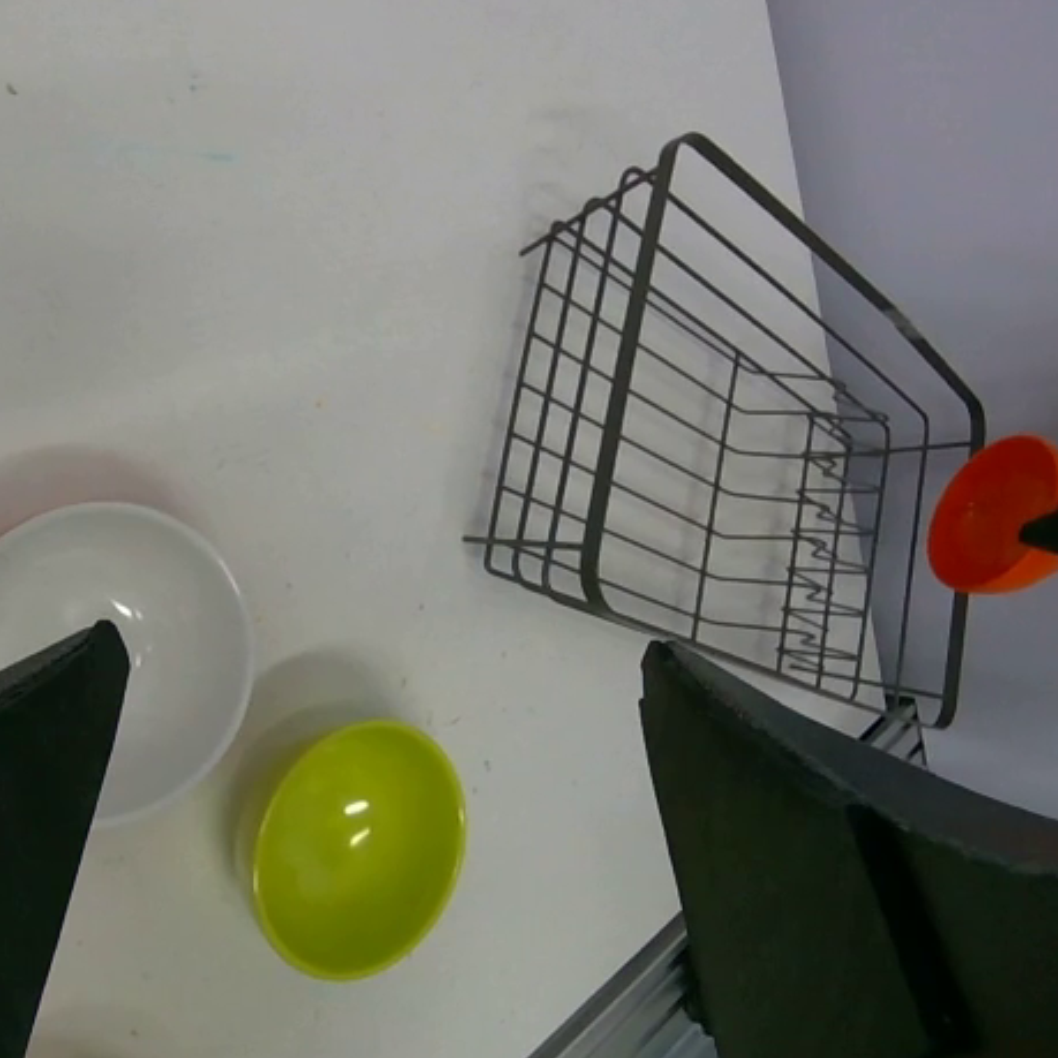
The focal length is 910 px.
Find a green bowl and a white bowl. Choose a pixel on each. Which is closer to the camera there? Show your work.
Green bowl: pixel (360, 835), depth ≈ 43.6 cm
White bowl: pixel (88, 563), depth ≈ 37.0 cm
Compare the depths: 37.0 < 43.6
Closer to the camera: white bowl
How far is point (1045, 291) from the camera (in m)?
0.657
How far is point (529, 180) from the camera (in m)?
0.532
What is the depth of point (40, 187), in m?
0.361
